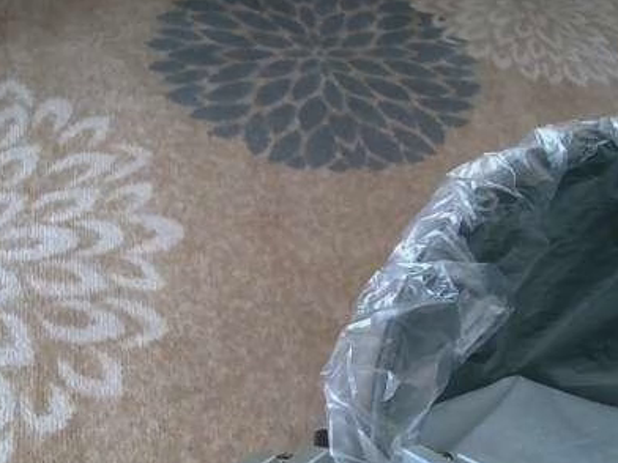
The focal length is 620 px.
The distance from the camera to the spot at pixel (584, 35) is 85 centimetres.
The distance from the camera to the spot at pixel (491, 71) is 77 centimetres.
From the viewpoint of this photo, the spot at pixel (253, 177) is 60 centimetres away.
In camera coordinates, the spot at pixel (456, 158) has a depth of 66 centimetres.
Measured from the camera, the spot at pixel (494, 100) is 73 centimetres away.
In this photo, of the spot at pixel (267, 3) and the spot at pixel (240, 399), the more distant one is the spot at pixel (267, 3).
